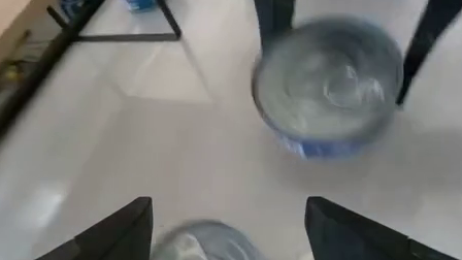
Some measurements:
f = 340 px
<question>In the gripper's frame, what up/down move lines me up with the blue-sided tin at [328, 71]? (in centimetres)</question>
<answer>up by 3.1</answer>
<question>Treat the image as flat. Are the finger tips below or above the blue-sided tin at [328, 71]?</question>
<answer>below</answer>
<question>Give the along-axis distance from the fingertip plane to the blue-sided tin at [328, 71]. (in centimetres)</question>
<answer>12.4</answer>
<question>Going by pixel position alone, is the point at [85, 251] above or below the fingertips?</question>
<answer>below</answer>
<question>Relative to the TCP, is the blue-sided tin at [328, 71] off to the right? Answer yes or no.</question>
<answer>yes</answer>
